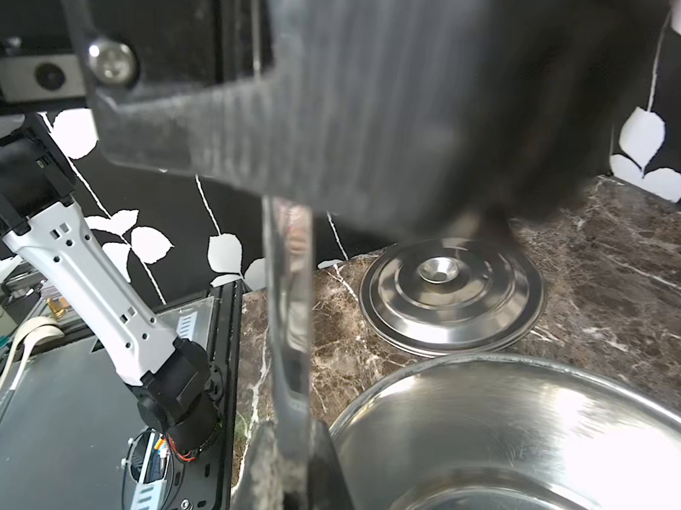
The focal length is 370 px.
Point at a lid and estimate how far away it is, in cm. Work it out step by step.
Position in the image: (450, 293)
Opposite edges: (361, 311), (543, 281)
Apparent size = √((543 − 361)² + (311 − 281)²) = 184 px
Actual size ≈ 25.8 cm
Depth = focal length × actual size / apparent size = 370 × 25.8 / 184 = 51.9 cm
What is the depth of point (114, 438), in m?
0.536
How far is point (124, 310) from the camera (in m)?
0.379
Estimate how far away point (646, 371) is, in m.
0.383
